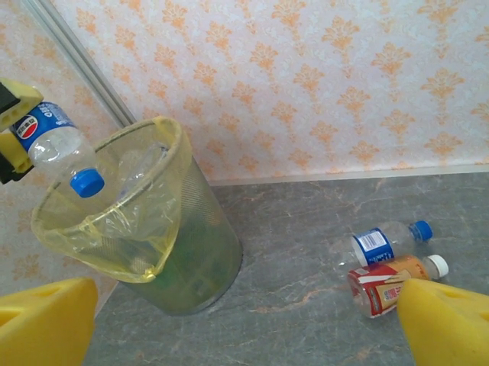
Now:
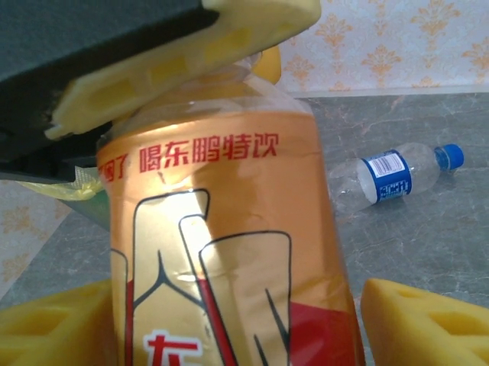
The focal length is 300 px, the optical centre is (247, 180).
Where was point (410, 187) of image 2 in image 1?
[393, 256]
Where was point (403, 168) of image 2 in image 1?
[384, 242]
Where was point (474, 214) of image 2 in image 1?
[445, 276]
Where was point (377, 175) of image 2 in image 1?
[365, 249]
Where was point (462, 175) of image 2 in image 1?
[435, 244]
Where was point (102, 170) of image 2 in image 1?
moved
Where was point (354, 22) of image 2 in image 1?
[338, 126]
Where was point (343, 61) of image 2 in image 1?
[334, 152]
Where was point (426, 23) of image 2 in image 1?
[392, 126]
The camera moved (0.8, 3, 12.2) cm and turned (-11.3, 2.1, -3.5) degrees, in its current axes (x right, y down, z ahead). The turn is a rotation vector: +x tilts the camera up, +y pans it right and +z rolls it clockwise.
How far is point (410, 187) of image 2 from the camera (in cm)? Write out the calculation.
In image 1: (393, 256)
Lens distortion: small
Corrected for the turn = (393, 256) rotated by (11.3, -2.1, 3.5) degrees = (372, 203)
Disparity in x = 372 − 410 = -38 px
Pixels from centre = 372 − 247 = 125 px
Depth = (focal length × move right − pixels from centre × move ahead) / disparity = (300 × 0.8 − 125 × 12.2) / (-38) = (240 − 1525) / (-38) = -1285 / (-38) = 33.8 cm
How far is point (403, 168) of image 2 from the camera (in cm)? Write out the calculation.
In image 1: (384, 242)
Lens distortion: small
Corrected for the turn = (384, 242) rotated by (11.3, -2.1, 3.5) degrees = (366, 189)
Disparity in x = 366 − 403 = -37 px
Pixels from centre = 366 − 247 = 119 px
Depth = (focal length × move right − pixels from centre × move ahead) / disparity = (300 × 0.8 − 119 × 12.2) / (-37) = (240 − 1451.8) / (-37) = -1211.8 / (-37) = 32.8 cm
